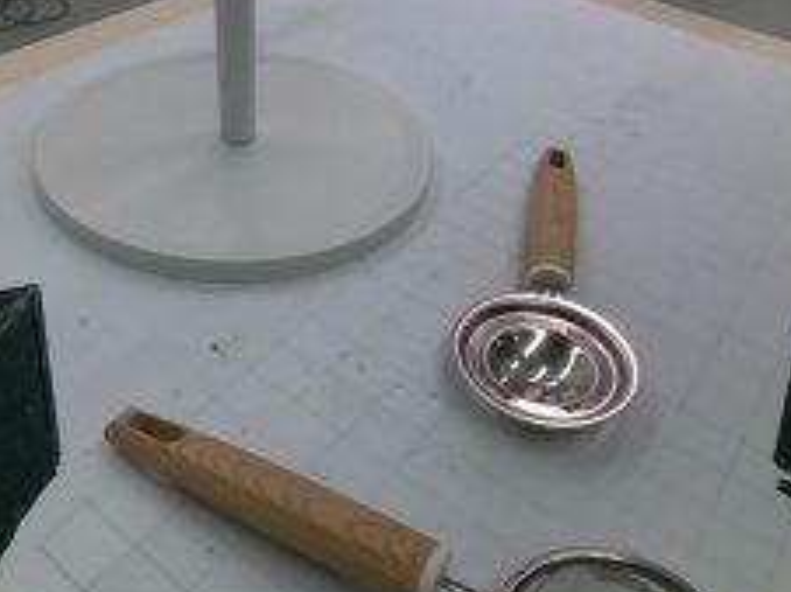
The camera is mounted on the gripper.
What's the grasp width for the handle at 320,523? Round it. 2 cm
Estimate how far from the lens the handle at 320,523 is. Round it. 23 cm
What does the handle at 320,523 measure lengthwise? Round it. 12 cm
